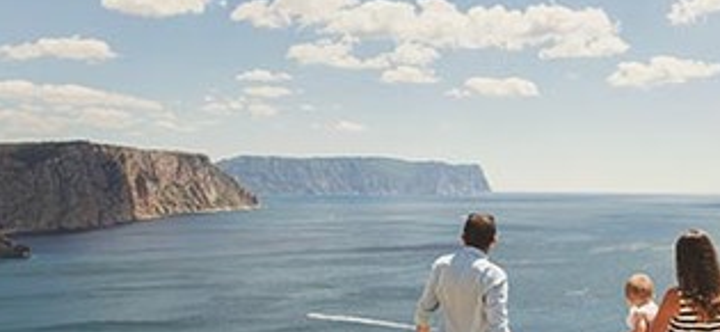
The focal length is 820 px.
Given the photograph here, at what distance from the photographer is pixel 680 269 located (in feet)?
23.9

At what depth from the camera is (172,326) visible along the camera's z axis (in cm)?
7806

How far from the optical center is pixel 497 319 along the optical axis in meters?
8.46

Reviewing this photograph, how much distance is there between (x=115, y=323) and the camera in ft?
264

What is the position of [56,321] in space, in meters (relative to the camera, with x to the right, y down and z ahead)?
(-26.09, 14.19, 83.35)

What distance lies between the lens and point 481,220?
8.46 m

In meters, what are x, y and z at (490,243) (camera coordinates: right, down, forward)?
(1.43, 0.85, 8.65)

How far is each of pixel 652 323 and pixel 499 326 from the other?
1590 mm

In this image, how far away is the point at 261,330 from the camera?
72918 mm

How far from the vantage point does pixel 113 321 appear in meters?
82.0

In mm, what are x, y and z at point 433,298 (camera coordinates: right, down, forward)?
(839, 1439, 8844)

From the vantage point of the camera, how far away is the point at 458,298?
28.4 feet

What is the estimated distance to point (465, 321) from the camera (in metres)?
8.66
